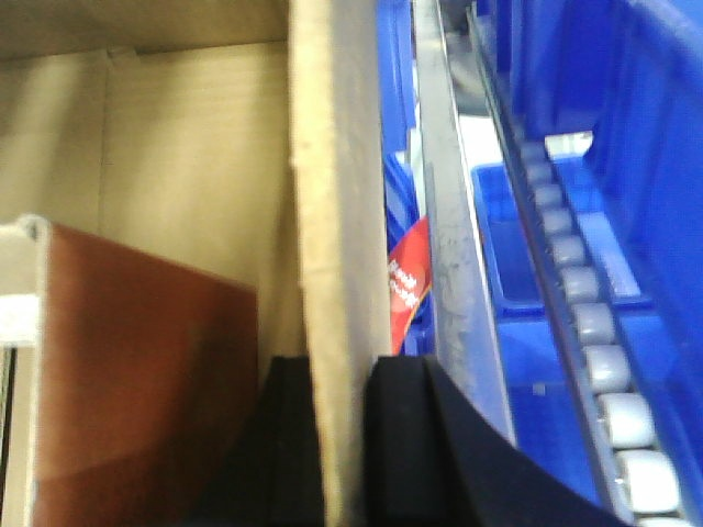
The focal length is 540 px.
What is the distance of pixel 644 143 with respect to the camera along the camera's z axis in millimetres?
376

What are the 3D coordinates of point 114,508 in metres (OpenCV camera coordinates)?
(-0.055, 0.062, 0.129)

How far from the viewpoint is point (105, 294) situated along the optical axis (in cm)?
12.9

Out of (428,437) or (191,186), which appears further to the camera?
(191,186)

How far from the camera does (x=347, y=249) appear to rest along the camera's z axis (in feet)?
0.283

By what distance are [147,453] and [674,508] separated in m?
0.292

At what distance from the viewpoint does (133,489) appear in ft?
0.448

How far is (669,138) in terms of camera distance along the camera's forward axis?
1.104 feet

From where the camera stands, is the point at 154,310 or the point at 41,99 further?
the point at 41,99

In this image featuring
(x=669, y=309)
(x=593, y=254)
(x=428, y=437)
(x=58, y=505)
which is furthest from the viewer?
(x=593, y=254)

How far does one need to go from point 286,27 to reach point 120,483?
9.71 inches

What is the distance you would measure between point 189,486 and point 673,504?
0.270 m

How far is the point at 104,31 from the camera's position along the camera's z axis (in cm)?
29.0

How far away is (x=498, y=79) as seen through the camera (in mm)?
584

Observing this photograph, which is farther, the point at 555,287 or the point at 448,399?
the point at 555,287

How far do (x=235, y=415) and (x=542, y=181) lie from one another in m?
0.394

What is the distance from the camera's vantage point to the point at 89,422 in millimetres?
121

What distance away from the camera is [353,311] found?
0.085m

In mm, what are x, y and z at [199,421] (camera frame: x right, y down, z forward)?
(-48, 55, 174)

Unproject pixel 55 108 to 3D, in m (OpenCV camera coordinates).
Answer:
(-0.165, -0.077, 0.309)

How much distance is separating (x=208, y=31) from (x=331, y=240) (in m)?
0.252

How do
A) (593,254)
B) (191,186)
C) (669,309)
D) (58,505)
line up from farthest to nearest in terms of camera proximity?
(593,254) > (669,309) > (191,186) > (58,505)

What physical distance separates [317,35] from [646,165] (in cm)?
35.8
